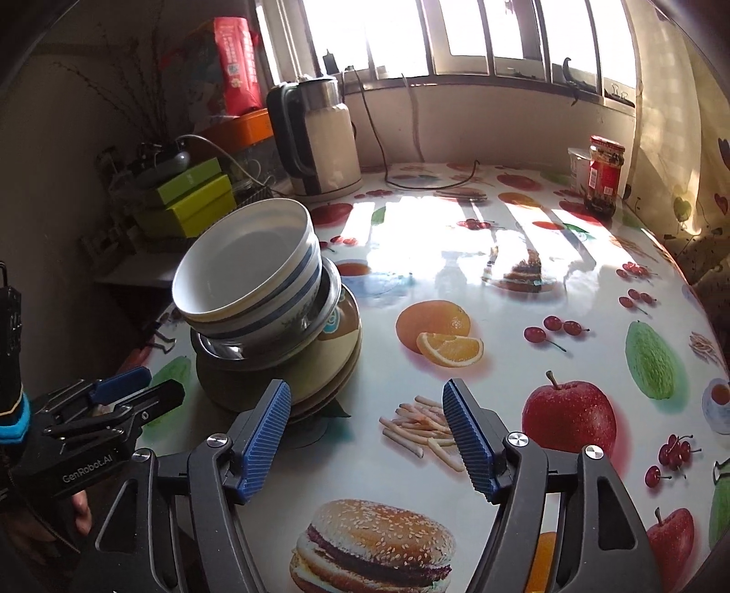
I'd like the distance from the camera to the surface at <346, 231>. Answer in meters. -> roughly 0.388 meters
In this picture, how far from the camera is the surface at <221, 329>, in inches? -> roughly 5.8 inches
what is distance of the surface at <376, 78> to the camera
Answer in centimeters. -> roughly 50.0 centimeters
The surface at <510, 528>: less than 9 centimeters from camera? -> yes
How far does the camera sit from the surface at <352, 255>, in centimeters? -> roughly 34.0 centimeters
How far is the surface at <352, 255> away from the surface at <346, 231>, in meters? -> roughly 0.066 meters
